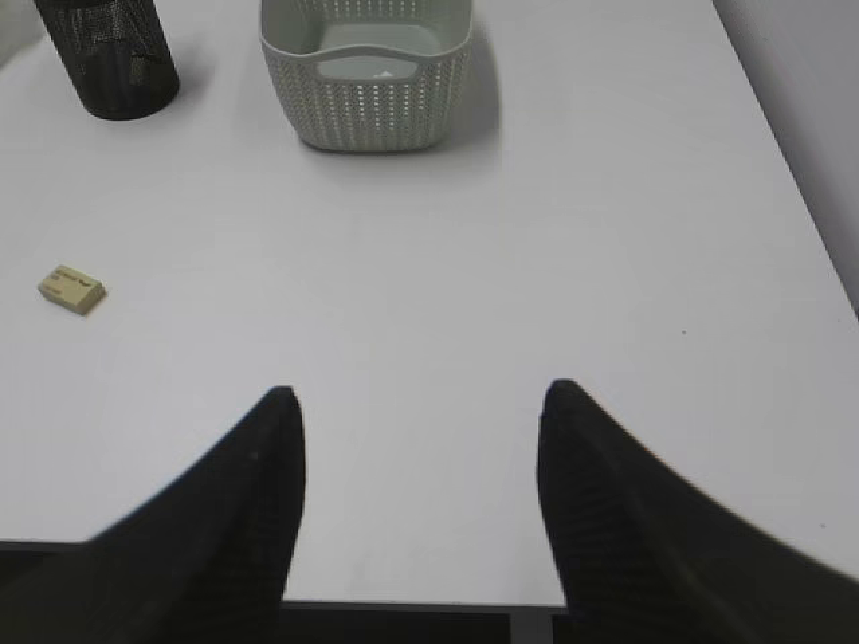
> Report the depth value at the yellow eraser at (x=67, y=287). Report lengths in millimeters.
397 mm
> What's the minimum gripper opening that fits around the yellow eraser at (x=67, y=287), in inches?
0.9 in
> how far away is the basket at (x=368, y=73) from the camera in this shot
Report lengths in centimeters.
44.5 cm
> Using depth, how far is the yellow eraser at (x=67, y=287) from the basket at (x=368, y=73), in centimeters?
23.2 cm
